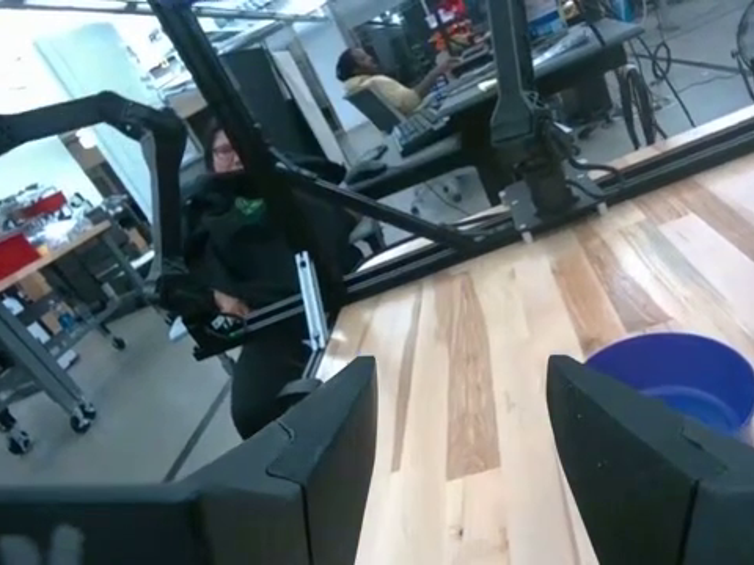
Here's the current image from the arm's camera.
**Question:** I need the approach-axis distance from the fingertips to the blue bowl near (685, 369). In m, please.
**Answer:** 0.22 metres ahead.

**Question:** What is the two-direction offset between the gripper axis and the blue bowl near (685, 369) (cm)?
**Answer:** Move the gripper 18 centimetres to the right and 13 centimetres down.

